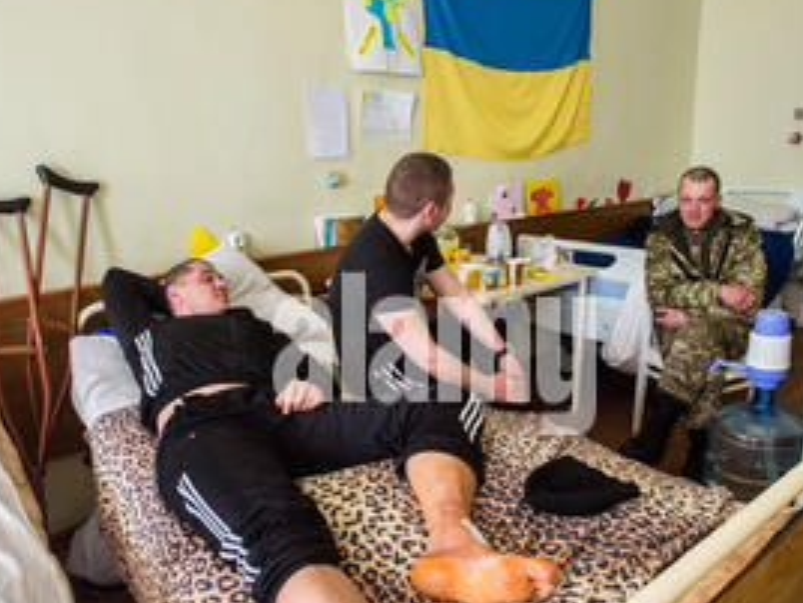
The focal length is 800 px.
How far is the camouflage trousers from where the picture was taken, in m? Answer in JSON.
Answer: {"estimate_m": 2.67}
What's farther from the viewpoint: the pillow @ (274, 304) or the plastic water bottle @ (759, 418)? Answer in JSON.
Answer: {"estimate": "pillow"}
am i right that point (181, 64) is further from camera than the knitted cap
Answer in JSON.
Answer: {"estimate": true}
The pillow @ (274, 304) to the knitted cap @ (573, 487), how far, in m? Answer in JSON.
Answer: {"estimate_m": 1.21}
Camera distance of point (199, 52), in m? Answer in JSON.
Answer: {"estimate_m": 2.47}
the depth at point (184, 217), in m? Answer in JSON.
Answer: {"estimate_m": 2.55}
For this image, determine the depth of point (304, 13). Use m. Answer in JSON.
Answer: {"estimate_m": 2.68}
